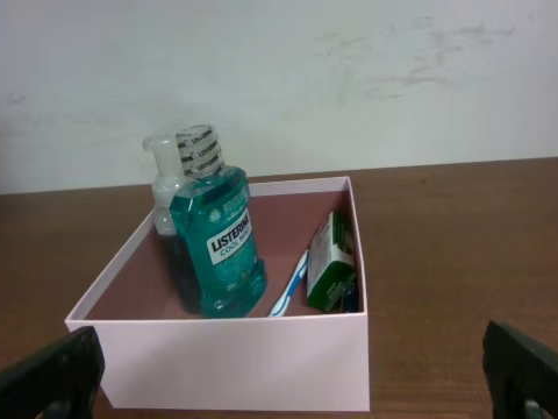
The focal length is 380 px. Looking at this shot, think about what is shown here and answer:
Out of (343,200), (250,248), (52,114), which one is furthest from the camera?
(52,114)

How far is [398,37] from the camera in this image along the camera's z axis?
20.43 inches

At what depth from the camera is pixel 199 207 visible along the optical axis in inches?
11.21

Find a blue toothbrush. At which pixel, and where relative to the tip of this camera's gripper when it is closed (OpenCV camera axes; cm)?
[288, 285], offset (0.9, 4.1, 27.8)

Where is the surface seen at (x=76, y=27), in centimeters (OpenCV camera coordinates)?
(-30.8, -27.7, 57.0)

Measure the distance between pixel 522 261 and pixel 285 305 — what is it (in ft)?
0.79

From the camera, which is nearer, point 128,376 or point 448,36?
point 128,376

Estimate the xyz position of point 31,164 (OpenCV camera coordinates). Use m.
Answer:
(-0.461, -0.084, 0.703)

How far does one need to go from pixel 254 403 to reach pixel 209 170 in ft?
0.56

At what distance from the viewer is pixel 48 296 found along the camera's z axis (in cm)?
42.2

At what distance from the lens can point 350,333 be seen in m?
0.22

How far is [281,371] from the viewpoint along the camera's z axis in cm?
24.0

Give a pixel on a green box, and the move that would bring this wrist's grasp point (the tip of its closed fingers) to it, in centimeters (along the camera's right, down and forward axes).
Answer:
[328, 262], offset (4.2, 1.1, 22.9)

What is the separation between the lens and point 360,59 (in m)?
0.54

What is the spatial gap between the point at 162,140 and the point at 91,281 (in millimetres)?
227

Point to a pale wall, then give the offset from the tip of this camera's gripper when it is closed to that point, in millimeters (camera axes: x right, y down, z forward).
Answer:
(286, 70), offset (11, -242, 466)

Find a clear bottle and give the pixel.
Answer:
(162, 175)

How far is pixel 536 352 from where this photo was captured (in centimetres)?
7.5

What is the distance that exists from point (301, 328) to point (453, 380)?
0.439ft

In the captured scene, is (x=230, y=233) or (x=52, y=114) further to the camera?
(x=52, y=114)

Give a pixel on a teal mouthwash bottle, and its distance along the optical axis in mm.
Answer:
(219, 238), 303 mm

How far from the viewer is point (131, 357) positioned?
0.25 meters
